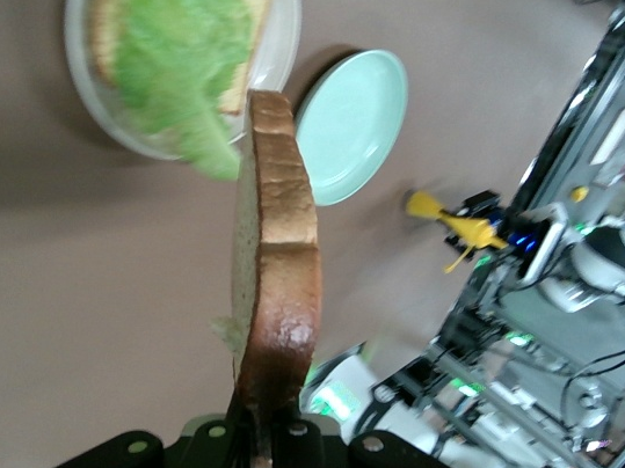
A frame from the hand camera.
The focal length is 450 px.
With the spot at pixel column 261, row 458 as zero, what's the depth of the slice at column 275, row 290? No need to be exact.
-3 cm
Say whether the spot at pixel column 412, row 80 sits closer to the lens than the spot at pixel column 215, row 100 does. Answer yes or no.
No
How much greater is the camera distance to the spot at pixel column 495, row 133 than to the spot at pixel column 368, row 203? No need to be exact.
26 cm
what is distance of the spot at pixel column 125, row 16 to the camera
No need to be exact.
29 cm
